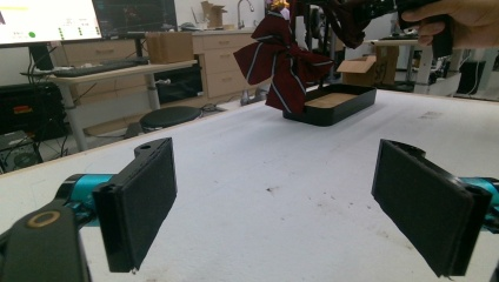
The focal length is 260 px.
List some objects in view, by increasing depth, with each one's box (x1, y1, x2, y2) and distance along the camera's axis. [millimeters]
- white desk: [0, 90, 499, 282]; 238 mm
- dark red bow: [234, 12, 334, 113]; 392 mm
- cardboard box: [282, 85, 377, 127]; 486 mm
- computer monitor: [0, 0, 101, 47]; 1229 mm
- black round stool: [139, 106, 202, 133]; 1259 mm
- black keyboard: [53, 62, 138, 78]; 1323 mm
- cardboard box: [146, 32, 194, 63]; 1517 mm
- black keyboard: [100, 56, 149, 65]; 1589 mm
- computer monitor: [93, 0, 178, 39]; 1619 mm
- white desk: [48, 60, 197, 152]; 1621 mm
- black keyboard: [380, 34, 419, 40]; 1914 mm
- wooden drawer cabinet: [53, 40, 135, 67]; 2029 mm
- wooden drawer cabinet: [72, 75, 146, 99]; 2165 mm
- cardboard box: [337, 46, 399, 86]; 2243 mm
- wooden drawer cabinet: [193, 32, 257, 100]; 3048 mm

